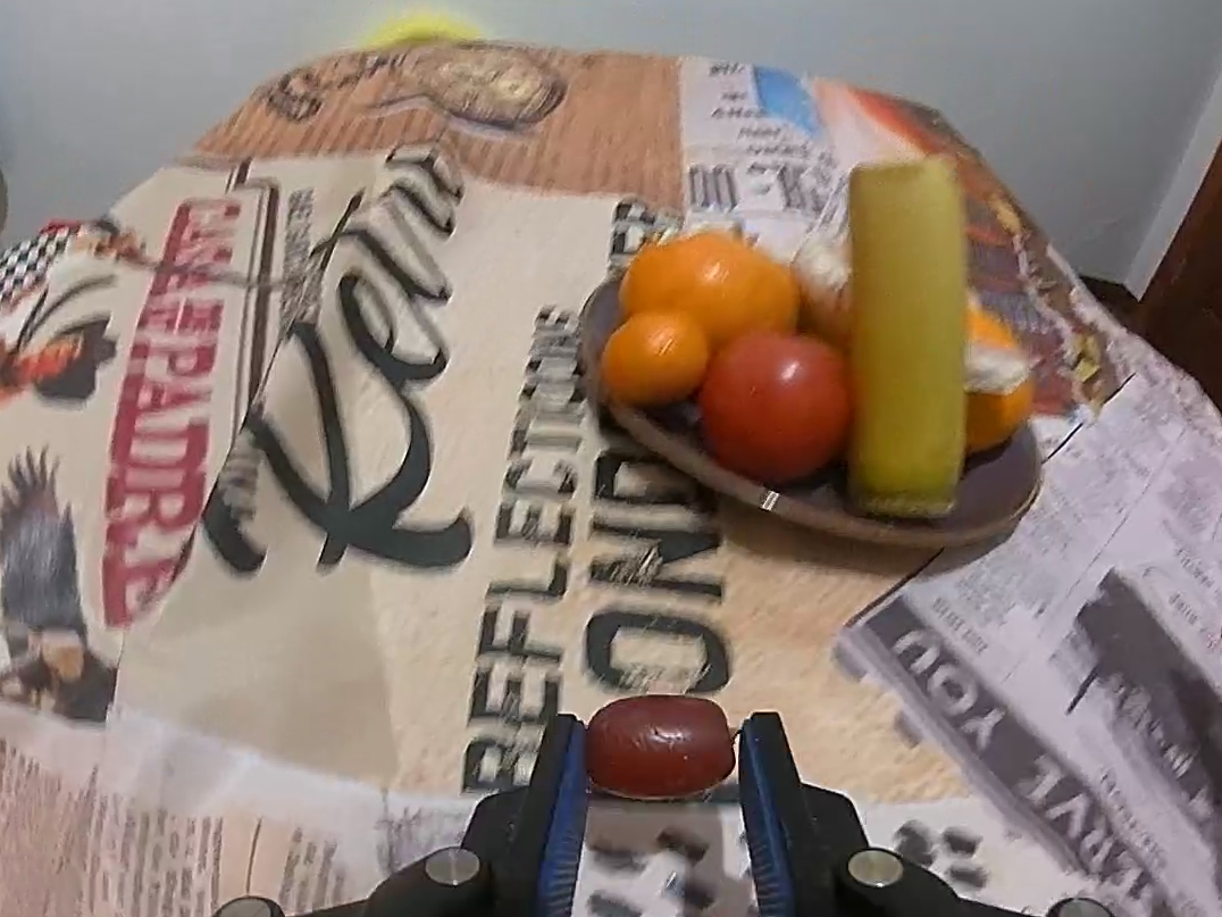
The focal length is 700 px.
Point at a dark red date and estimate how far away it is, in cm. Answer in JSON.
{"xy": [644, 745], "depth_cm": 11.8}
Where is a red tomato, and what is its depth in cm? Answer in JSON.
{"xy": [777, 391], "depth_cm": 20.3}
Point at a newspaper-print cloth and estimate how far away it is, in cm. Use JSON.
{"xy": [197, 591], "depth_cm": 15.5}
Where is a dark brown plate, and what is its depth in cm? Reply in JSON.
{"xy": [997, 489], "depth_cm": 24.5}
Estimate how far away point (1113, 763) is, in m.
0.186
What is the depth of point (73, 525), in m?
0.164
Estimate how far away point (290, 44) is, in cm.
81.8
